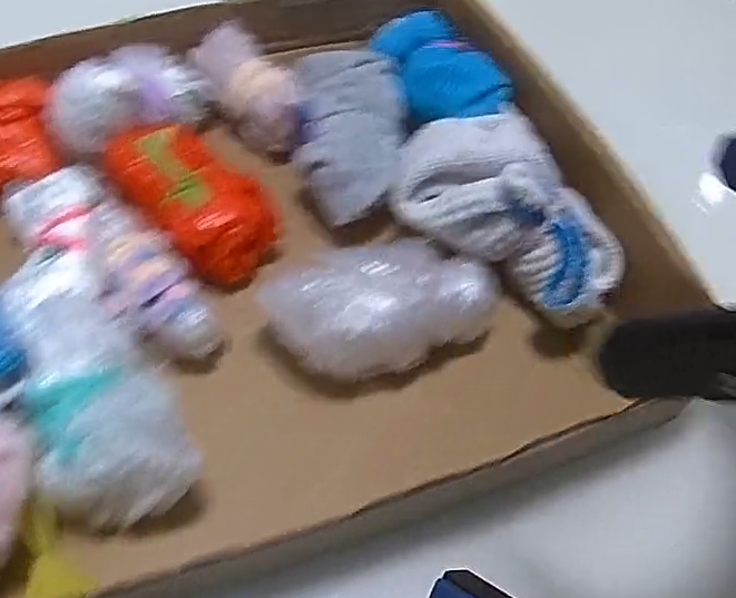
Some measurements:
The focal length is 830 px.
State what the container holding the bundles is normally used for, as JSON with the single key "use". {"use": "holding or carrying items"}
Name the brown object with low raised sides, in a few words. A shallow cardboard tray
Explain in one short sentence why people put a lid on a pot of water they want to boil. A lid traps heat, so the water boils sooner.
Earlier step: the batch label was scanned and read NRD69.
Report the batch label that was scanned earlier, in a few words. Batch label NRD69
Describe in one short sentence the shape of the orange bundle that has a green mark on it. It is a rounded, elongated bundle, roughly like a short cylinder.
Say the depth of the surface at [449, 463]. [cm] 26.3 centimeters
